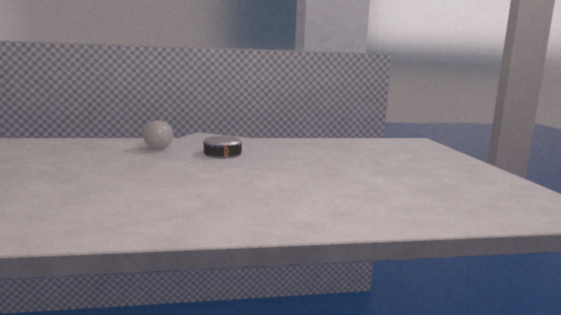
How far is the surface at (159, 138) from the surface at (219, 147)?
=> 14.2 cm
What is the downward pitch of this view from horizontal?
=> 14 degrees
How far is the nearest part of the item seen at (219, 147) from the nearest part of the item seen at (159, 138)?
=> 7.7 cm
